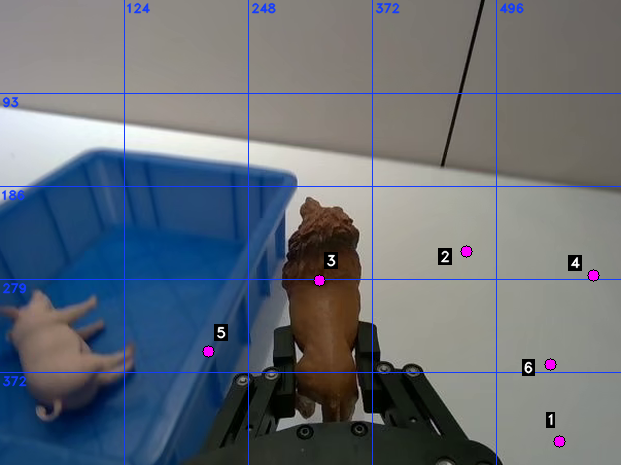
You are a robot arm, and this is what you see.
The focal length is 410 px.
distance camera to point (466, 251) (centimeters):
37.7
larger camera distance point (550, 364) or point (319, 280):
point (550, 364)
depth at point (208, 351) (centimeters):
17.8
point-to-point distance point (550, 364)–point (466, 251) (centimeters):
12.8
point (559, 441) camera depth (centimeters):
22.8
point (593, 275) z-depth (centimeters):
35.6
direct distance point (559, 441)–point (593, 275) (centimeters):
18.7
